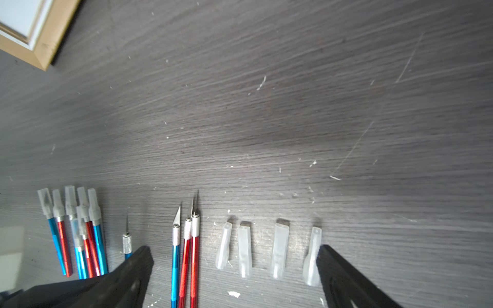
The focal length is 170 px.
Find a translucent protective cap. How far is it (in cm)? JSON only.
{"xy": [223, 251], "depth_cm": 17.1}
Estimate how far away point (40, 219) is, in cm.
31.9
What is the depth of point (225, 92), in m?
0.155
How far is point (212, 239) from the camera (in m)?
0.182
